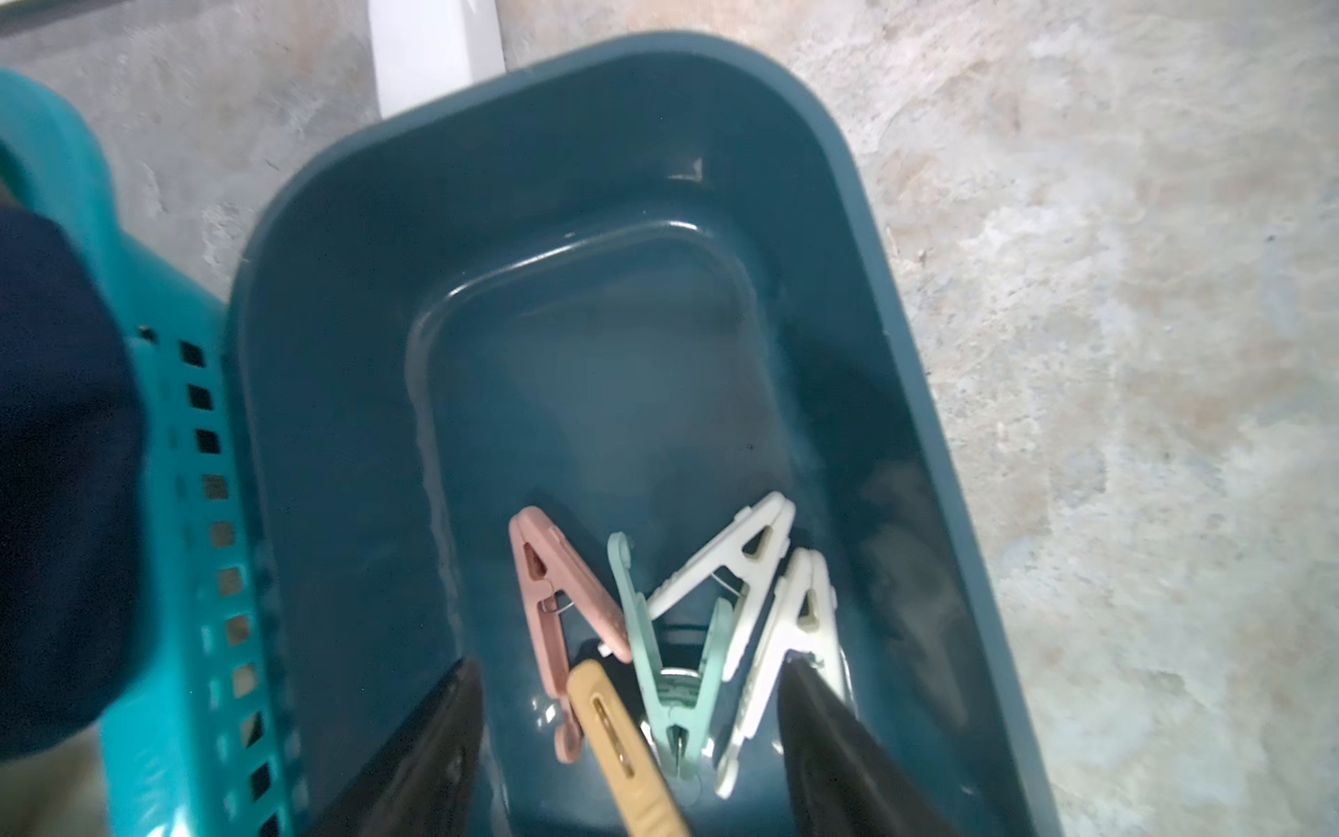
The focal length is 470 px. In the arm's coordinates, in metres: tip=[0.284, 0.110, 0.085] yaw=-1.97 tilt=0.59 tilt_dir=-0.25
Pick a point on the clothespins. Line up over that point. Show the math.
Clothespins: at (641, 630)
Going straight down, the gripper lands at: (663, 604)
Offset right in the picture ≈ -0.007 m
Offset up in the picture ≈ -0.007 m
Picture right, in the arm's axes = (cos(yaw), sin(yaw)) = (cos(-1.97), sin(-1.97)) = (-0.389, -0.921)
Picture up, in the arm's axes = (-sin(yaw), cos(yaw)) = (0.921, -0.389)
Move = offset right × picture right + offset up × picture up = -0.007 × (-0.389, -0.921) + (-0.007) × (0.921, -0.389) = (-0.004, 0.009) m
New position = tip + move = (0.284, 0.110) + (-0.004, 0.009) = (0.280, 0.119) m
Length of the move = √((-0.004)² + 0.009²) = 0.010 m
Lined up before the move (within 0.02 m)? 0.010 < 0.02, so yes
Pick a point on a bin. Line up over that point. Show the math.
Bin: at (579, 181)
Going straight down, the gripper lands at: (663, 604)
Offset right in the picture ≈ -0.026 m
Offset up in the picture ≈ 0.132 m
Picture right, in the arm's axes = (cos(yaw), sin(yaw)) = (cos(-1.97), sin(-1.97)) = (-0.389, -0.921)
Picture up, in the arm's axes = (-sin(yaw), cos(yaw)) = (0.921, -0.389)
Move = offset right × picture right + offset up × picture up = -0.026 × (-0.389, -0.921) + 0.132 × (0.921, -0.389) = (0.132, -0.027) m
New position = tip + move = (0.284, 0.110) + (0.132, -0.027) = (0.416, 0.083) m
Length of the move = √(0.132² + (-0.027)²) = 0.135 m
Lined up before the move (within 0.02 m)? 0.135 ≥ 0.02, so no
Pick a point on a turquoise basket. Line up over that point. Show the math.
Turquoise basket: at (180, 579)
Going straight down, the gripper lands at: (663, 604)
Offset right in the picture ≈ -0.088 m
Offset up in the picture ≈ 0.020 m
Picture right, in the arm's axes = (cos(yaw), sin(yaw)) = (cos(-1.97), sin(-1.97)) = (-0.389, -0.921)
Picture up, in the arm's axes = (-sin(yaw), cos(yaw)) = (0.921, -0.389)
Move = offset right × picture right + offset up × picture up = -0.088 × (-0.389, -0.921) + 0.020 × (0.921, -0.389) = (0.053, 0.073) m
New position = tip + move = (0.284, 0.110) + (0.053, 0.073) = (0.337, 0.183) m
Length of the move = √(0.053² + 0.073²) = 0.090 m
Lined up before the move (within 0.02 m)? 0.090 ≥ 0.02, so no
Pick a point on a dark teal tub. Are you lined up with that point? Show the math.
Dark teal tub: at (349, 290)
Going straight down, the gripper lands at: (663, 604)
Offset right in the picture ≈ -0.100 m
Offset up in the picture ≈ 0.096 m
Picture right, in the arm's axes = (cos(yaw), sin(yaw)) = (cos(-1.97), sin(-1.97)) = (-0.389, -0.921)
Picture up, in the arm's axes = (-sin(yaw), cos(yaw)) = (0.921, -0.389)
Move = offset right × picture right + offset up × picture up = -0.100 × (-0.389, -0.921) + 0.096 × (0.921, -0.389) = (0.127, 0.055) m
New position = tip + move = (0.284, 0.110) + (0.127, 0.055) = (0.411, 0.165) m
Length of the move = √(0.127² + 0.055²) = 0.138 m
Lined up (within 0.02 m)? 0.138 ≥ 0.02, so no
